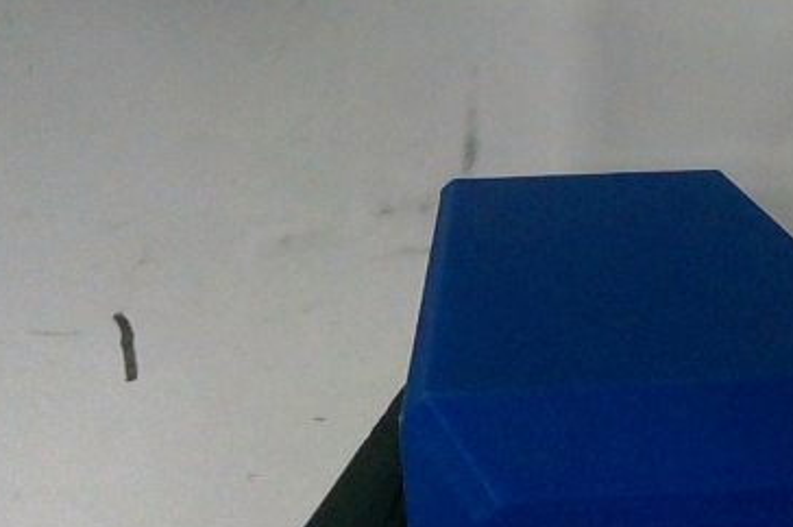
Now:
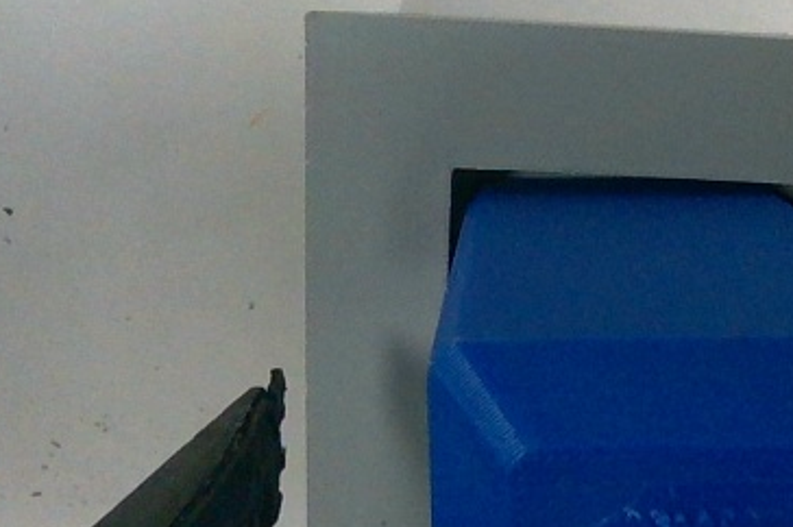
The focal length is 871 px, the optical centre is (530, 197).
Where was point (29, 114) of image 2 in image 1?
out of view
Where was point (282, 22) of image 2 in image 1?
out of view
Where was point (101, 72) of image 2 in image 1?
out of view
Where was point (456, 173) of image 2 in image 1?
out of view
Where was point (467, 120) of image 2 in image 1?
out of view
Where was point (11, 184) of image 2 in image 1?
out of view
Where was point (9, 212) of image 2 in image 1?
out of view
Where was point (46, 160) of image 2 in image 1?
out of view
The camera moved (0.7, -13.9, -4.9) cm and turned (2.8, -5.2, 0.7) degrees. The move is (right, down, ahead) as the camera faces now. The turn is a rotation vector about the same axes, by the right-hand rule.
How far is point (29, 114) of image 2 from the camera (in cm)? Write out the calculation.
Same point in image 1: out of view, so can't triangulate
Depth ≈ 19.3 cm
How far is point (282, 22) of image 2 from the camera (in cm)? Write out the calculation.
Same point in image 1: out of view, so can't triangulate
Depth ≈ 19.1 cm
